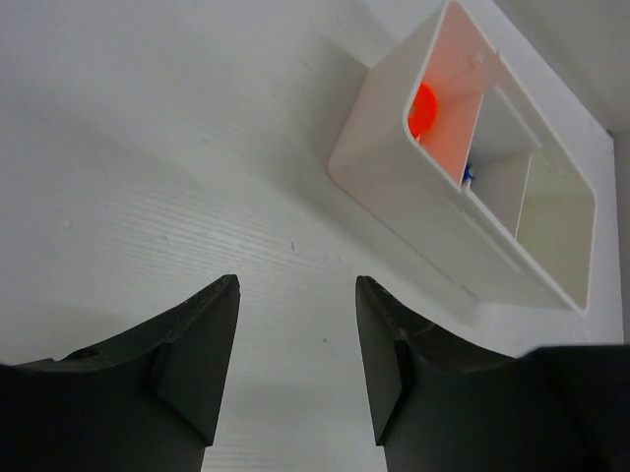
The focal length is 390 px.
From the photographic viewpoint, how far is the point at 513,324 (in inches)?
17.46

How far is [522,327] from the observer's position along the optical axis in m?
0.454

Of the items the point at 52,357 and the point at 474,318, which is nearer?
the point at 52,357

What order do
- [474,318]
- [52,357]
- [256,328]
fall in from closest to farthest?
[52,357], [256,328], [474,318]

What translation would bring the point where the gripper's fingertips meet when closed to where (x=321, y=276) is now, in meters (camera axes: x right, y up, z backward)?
(0.009, -0.010, -0.141)

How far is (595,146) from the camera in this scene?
684 millimetres

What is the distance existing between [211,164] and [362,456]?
0.242 meters

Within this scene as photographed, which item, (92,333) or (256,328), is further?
(256,328)

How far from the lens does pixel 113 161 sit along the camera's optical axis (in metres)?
0.215

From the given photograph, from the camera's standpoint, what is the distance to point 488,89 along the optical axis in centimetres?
33.0

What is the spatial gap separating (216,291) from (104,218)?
125 mm

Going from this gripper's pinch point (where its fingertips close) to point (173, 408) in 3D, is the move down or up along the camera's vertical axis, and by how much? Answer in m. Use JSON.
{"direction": "down", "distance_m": 0.019}

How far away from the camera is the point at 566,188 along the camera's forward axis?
392 mm

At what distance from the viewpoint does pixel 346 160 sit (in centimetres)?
28.1

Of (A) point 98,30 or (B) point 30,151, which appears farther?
(A) point 98,30

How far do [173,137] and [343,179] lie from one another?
0.126 m

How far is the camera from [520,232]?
42.6 centimetres

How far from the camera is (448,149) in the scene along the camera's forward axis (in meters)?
0.323

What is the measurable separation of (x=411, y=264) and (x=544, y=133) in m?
0.170

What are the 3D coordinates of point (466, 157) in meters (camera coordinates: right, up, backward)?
(0.116, 0.066, -0.300)

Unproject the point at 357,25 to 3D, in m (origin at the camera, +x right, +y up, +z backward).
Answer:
(0.037, 0.198, -0.350)

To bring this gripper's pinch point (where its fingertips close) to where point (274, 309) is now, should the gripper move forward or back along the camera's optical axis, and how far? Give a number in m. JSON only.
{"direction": "forward", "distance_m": 0.114}

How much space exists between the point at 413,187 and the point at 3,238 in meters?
0.236

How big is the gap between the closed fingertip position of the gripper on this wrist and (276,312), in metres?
0.121

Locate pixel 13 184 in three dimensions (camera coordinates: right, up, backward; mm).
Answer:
(-149, 28, -187)

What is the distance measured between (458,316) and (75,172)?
34.3 cm

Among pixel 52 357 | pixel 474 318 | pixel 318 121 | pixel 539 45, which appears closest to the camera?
pixel 52 357
